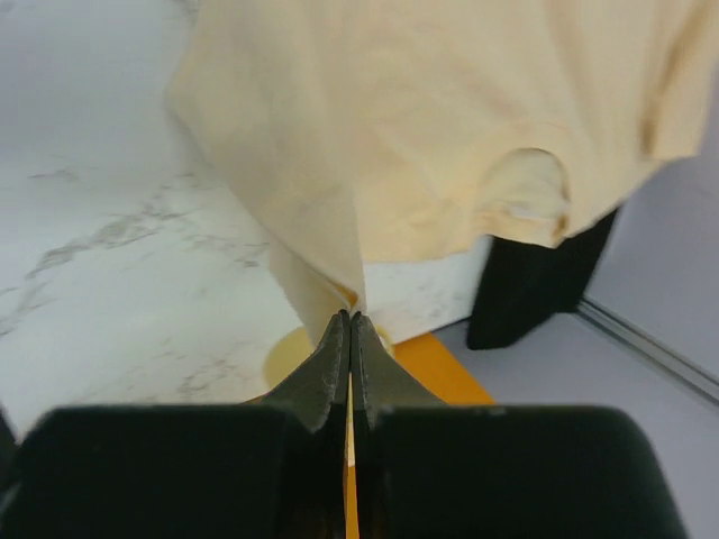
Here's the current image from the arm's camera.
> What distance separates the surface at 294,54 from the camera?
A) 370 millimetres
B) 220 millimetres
B
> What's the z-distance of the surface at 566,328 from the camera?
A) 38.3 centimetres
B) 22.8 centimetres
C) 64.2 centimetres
C
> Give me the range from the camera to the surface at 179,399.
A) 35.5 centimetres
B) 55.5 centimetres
A
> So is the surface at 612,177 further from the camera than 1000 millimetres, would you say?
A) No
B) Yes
A
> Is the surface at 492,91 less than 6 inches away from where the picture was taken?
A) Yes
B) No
B
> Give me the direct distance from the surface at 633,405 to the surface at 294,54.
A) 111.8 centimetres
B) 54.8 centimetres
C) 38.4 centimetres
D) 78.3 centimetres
B
